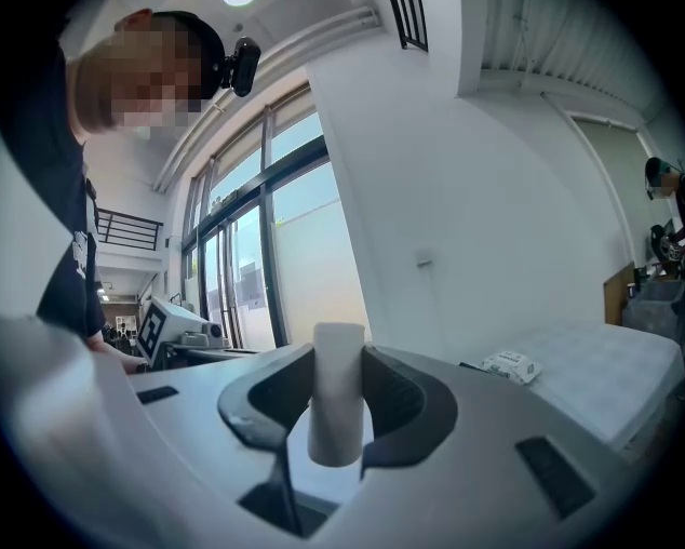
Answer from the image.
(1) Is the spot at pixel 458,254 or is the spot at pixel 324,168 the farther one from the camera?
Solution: The spot at pixel 324,168.
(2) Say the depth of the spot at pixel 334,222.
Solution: 1.36 m.
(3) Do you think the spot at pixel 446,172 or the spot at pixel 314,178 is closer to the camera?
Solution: The spot at pixel 446,172.
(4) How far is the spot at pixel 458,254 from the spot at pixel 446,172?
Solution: 0.49 m.
